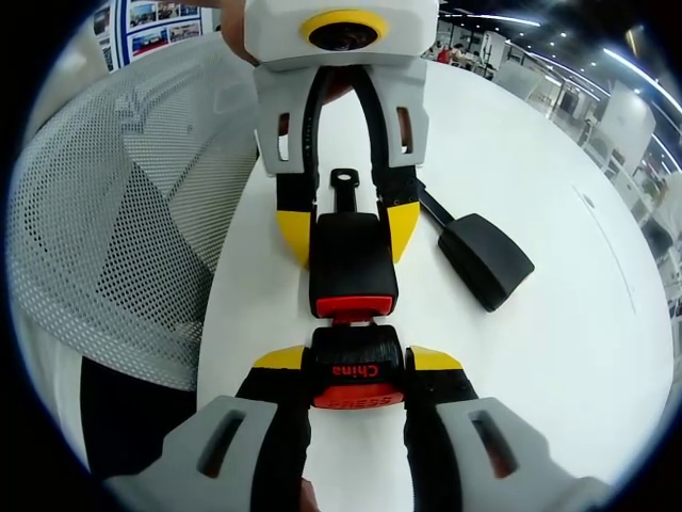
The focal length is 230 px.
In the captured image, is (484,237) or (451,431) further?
(484,237)

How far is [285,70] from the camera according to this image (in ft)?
0.258

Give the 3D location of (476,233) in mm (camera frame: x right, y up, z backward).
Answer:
(100, 19, -154)

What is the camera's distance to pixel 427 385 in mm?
74

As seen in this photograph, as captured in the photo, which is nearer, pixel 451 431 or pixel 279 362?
pixel 451 431

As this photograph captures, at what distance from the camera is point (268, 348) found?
13.1 centimetres

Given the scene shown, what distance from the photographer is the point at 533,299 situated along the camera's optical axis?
6.16 inches

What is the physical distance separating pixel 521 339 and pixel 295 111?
22.2 cm

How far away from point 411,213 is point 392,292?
51mm

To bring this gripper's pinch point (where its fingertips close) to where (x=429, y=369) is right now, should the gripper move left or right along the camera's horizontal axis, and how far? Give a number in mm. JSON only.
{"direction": "right", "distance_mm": 32}

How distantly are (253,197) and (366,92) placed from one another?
15.6 centimetres

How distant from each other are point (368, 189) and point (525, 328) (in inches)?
7.79

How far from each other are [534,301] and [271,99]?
253 mm

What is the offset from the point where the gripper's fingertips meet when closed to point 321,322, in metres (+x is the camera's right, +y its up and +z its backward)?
(-0.021, 0.019, -0.018)

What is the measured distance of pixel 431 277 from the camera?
16.6cm

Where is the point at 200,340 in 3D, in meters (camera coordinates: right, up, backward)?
(-0.109, -0.062, -0.135)

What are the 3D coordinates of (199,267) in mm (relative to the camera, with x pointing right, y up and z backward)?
(-125, -8, -164)

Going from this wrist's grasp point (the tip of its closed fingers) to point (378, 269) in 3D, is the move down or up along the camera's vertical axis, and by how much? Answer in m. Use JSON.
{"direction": "up", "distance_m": 0.055}

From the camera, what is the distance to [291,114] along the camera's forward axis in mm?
96

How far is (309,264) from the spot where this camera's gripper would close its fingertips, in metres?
0.066

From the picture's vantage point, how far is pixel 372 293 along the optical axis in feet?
0.403

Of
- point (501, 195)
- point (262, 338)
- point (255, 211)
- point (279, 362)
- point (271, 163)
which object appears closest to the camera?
point (279, 362)

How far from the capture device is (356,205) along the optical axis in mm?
192

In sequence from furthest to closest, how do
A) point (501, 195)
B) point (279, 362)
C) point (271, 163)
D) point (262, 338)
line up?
1. point (501, 195)
2. point (262, 338)
3. point (271, 163)
4. point (279, 362)

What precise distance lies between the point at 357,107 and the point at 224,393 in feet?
1.535

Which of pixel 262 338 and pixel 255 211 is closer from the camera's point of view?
pixel 262 338

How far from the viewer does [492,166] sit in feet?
0.913
